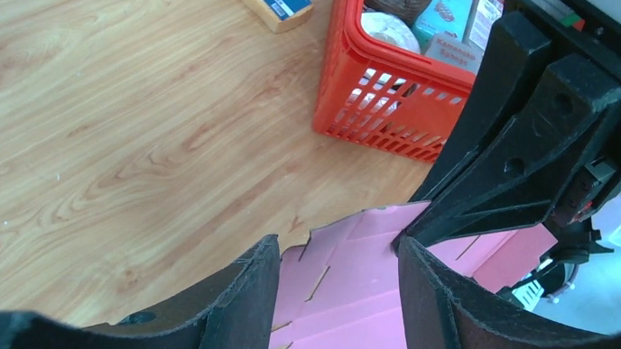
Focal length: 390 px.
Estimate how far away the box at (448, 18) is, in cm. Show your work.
True size ≈ 6.1 cm
Endpoints: (428, 7), (465, 27)
Size in the image = √((465 - 428)² + (27 - 7)²) = 42 px
Depth = focal length × true size / size in the image = 390 × 6.1 / 42 = 56.6 cm
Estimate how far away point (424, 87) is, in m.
0.368
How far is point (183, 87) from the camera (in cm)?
49.0
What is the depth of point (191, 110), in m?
0.487
